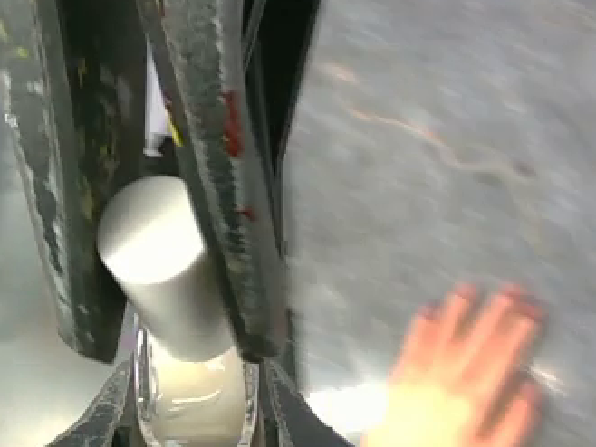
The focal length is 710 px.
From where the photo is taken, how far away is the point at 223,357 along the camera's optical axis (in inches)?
4.56

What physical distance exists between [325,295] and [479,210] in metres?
0.132

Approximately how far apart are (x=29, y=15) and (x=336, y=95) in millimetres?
581

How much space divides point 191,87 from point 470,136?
0.526 metres

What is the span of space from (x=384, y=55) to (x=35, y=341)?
16.37 inches

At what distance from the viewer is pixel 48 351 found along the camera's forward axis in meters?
0.637

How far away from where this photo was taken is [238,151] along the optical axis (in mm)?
85

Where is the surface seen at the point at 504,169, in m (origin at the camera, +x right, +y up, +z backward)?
(0.154, 0.040, -0.562)

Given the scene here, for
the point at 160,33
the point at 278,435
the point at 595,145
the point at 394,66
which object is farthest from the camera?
the point at 394,66

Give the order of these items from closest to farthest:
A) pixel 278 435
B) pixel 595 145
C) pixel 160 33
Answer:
pixel 160 33, pixel 278 435, pixel 595 145

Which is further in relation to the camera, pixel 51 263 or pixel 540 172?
pixel 540 172

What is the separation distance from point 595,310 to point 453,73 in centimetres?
22.9

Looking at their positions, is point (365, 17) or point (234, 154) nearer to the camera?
point (234, 154)

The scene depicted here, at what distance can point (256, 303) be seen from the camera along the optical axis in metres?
0.094

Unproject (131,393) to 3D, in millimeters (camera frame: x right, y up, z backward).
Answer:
(-31, -31, -126)

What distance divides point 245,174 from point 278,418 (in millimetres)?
52

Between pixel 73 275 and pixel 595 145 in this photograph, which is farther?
pixel 595 145

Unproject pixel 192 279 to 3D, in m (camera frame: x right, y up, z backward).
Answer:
(-0.014, -0.008, -0.094)

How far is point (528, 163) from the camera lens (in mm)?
557

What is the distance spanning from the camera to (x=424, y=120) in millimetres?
605

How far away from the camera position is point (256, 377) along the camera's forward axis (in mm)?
121

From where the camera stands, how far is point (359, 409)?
0.518m

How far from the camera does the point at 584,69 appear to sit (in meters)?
0.576
